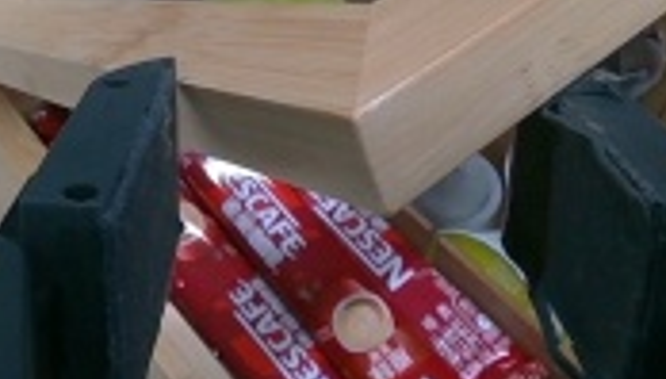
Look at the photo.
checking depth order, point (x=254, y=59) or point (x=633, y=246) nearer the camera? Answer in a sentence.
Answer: That would be point (x=633, y=246).
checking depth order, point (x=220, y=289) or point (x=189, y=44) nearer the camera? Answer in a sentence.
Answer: That would be point (x=189, y=44).
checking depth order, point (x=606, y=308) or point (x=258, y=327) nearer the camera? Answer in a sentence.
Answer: That would be point (x=606, y=308).
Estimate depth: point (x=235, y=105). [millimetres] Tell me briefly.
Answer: 100mm.
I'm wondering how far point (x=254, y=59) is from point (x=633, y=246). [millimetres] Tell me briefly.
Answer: 54mm or so.
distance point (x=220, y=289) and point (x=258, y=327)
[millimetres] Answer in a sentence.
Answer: I get 14mm.
